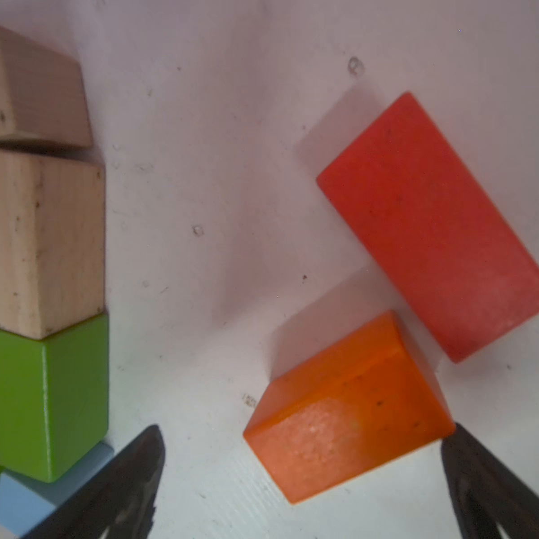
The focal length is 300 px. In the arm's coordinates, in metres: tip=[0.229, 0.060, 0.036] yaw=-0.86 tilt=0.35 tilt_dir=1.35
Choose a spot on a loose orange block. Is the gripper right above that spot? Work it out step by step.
Loose orange block: at (347, 410)
Spot straight below the gripper: (309, 436)
Error right in the picture ≈ 0.012 m
Error up in the picture ≈ 0.011 m
Picture right, in the arm's axes = (cos(yaw), sin(yaw)) = (cos(-0.86), sin(-0.86)) = (0.652, -0.758)
Picture up, in the arm's axes = (-sin(yaw), cos(yaw)) = (0.758, 0.652)
Move = error right × picture right + error up × picture up = 0.012 × (0.652, -0.758) + 0.011 × (0.758, 0.652) = (0.016, -0.002) m
New position = tip + move = (0.229, 0.060) + (0.016, -0.002) = (0.245, 0.058) m
Distance to move = √(0.016² + (-0.002)²) = 0.016 m
Lined up (within 0.02 m)? 0.016 < 0.02, so yes
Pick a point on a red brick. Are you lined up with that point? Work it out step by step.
Red brick: at (436, 228)
Spot straight below the gripper: (309, 436)
Error right in the picture ≈ 0.034 m
Error up in the picture ≈ 0.063 m
Picture right, in the arm's axes = (cos(yaw), sin(yaw)) = (cos(-0.86), sin(-0.86)) = (0.652, -0.758)
Picture up, in the arm's axes = (-sin(yaw), cos(yaw)) = (0.758, 0.652)
Move = error right × picture right + error up × picture up = 0.034 × (0.652, -0.758) + 0.063 × (0.758, 0.652) = (0.070, 0.015) m
New position = tip + move = (0.229, 0.060) + (0.070, 0.015) = (0.299, 0.075) m
Distance to move = √(0.070² + 0.015²) = 0.072 m
Lined up (within 0.02 m)? 0.072 ≥ 0.02, so no
